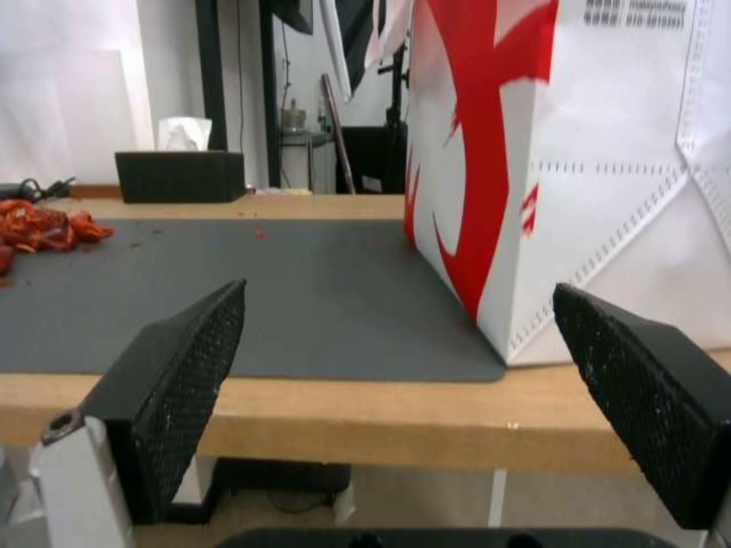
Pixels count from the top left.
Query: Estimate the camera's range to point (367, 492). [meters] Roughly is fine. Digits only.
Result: 1.19
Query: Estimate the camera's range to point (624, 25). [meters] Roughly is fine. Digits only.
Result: 0.18
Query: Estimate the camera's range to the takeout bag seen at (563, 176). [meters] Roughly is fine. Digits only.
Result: 0.20
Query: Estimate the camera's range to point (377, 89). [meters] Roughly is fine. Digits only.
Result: 2.66
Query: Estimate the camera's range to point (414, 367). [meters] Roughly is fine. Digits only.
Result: 0.23
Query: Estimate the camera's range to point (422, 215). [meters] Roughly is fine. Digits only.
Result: 0.37
